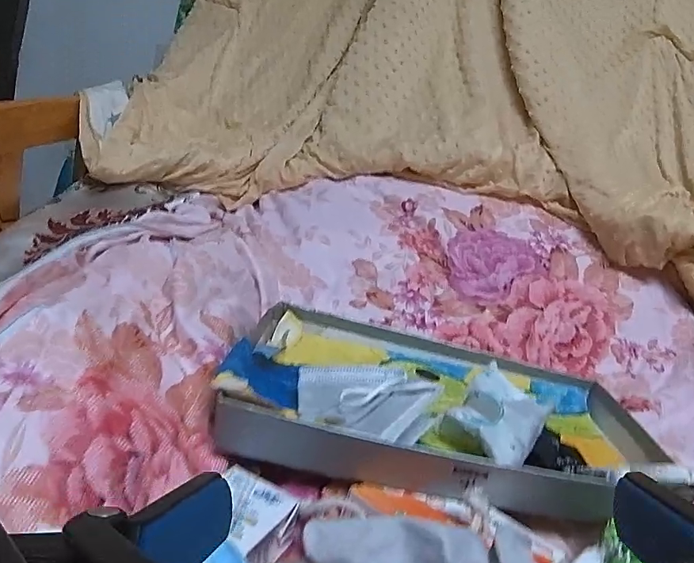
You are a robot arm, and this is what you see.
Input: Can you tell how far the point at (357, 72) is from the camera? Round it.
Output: 86 cm
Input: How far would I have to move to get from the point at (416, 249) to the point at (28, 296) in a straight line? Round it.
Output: 47 cm
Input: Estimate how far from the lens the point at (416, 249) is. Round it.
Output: 72 cm
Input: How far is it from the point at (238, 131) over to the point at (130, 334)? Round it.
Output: 52 cm
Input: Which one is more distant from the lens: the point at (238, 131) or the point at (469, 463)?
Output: the point at (238, 131)
